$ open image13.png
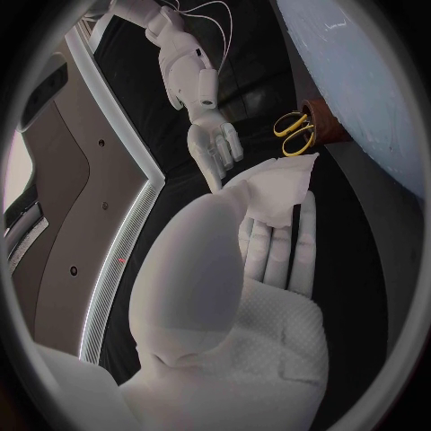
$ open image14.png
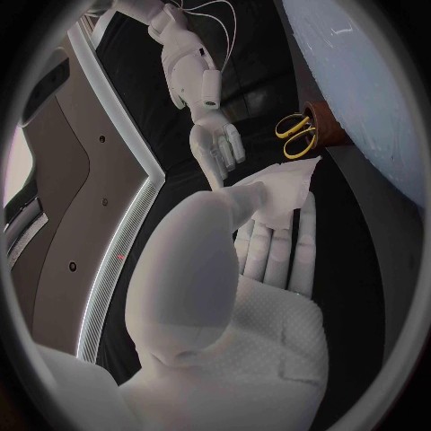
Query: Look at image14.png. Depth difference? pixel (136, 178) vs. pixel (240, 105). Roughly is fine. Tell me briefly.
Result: About 1 foot further away.
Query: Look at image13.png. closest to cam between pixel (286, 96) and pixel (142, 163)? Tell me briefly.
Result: Pixel (286, 96).
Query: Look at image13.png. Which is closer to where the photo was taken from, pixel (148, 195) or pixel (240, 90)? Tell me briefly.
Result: Pixel (240, 90), it seems.
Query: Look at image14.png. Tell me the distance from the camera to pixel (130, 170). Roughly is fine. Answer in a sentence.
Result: Pixel (130, 170) sits about 4 feet away.
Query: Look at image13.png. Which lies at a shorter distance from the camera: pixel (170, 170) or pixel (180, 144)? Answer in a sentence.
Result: I'd say pixel (180, 144).
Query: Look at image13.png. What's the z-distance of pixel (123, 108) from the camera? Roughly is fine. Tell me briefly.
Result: 3 feet, roughly.
